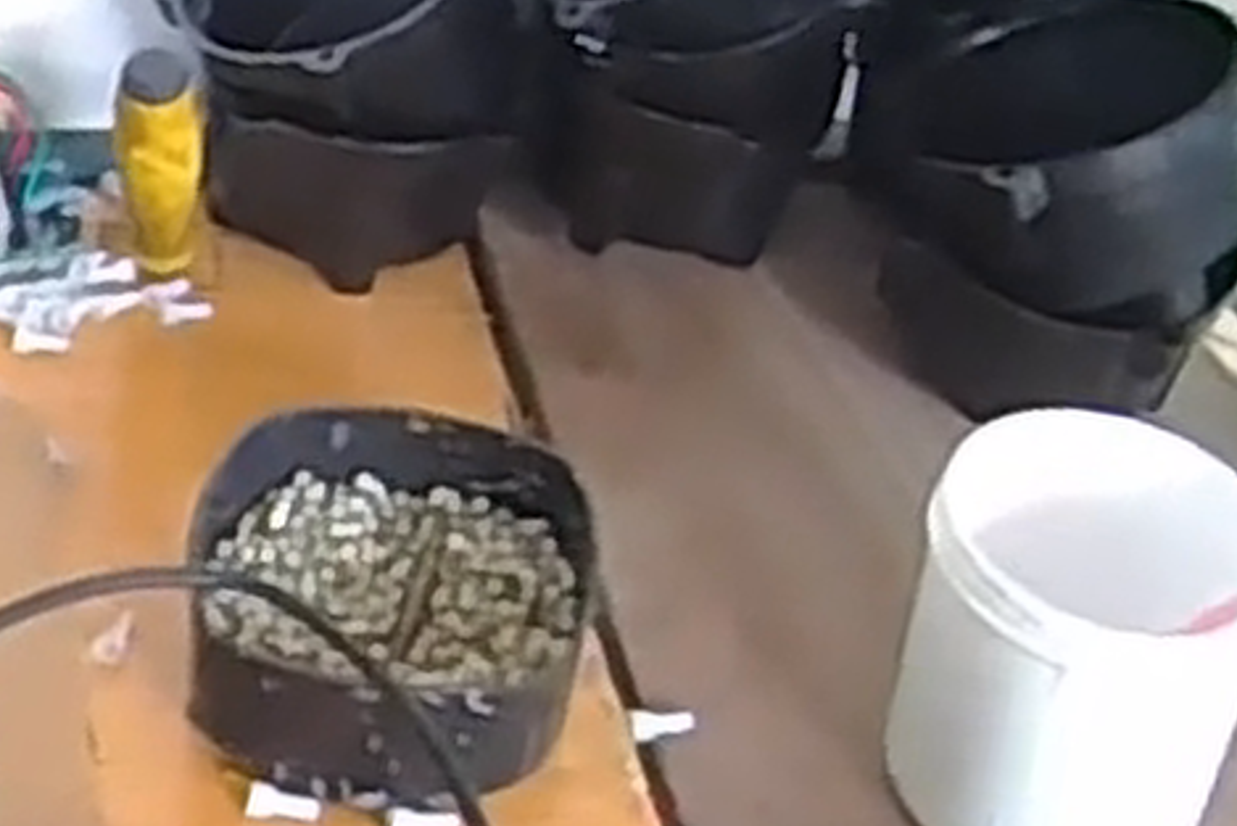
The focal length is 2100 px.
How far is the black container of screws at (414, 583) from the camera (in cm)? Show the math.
Endpoints: (190, 604), (596, 601)
Physical size ~ 12.3 cm
Apparent size = sqrt((596 - 190)**2 + (604 - 601)**2) = 406 px
Distance from the camera = focal length * physical size / apparent size = 2100 * 12.3 / 406 = 63.6 cm
